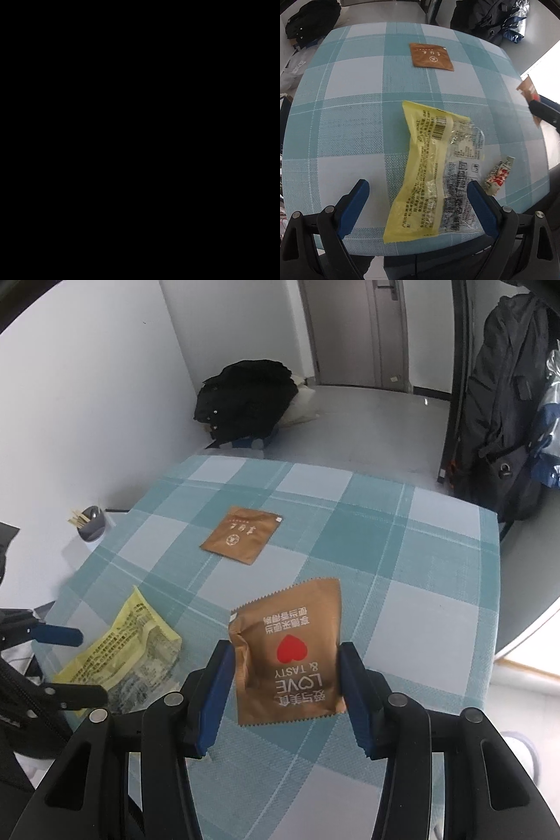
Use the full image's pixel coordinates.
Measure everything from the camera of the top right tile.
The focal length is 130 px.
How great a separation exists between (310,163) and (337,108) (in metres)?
0.069

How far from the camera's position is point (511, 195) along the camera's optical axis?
0.145 meters

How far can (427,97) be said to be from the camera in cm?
15.6

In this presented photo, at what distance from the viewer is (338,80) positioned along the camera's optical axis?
13.8 centimetres

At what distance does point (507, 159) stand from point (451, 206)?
9.3 centimetres

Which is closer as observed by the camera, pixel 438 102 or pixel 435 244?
pixel 435 244

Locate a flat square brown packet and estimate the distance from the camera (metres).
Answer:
[431,57], 0.174 metres

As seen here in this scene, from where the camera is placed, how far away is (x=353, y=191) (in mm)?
84

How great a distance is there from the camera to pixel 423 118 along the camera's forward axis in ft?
0.415

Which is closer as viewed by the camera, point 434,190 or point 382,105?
point 434,190

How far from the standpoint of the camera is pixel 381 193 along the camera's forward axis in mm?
117

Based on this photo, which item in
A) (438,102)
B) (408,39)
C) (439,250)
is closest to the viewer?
(439,250)

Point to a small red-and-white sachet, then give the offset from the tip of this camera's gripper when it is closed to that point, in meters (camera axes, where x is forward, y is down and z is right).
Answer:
(499, 176), offset (0.007, 0.000, 0.100)

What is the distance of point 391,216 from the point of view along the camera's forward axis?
0.313ft

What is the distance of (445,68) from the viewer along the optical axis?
6.93 inches

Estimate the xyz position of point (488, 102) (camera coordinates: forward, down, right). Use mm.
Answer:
(178, -58, 104)

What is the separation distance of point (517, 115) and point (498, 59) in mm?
151

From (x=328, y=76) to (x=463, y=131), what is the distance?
189 millimetres

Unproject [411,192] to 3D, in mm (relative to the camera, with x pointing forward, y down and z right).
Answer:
(107, 45, -7)

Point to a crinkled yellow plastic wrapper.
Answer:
(428, 172)

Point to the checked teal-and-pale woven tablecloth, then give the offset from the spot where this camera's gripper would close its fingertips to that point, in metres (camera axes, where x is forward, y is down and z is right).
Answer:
(348, 121), offset (0.000, -0.063, -0.073)
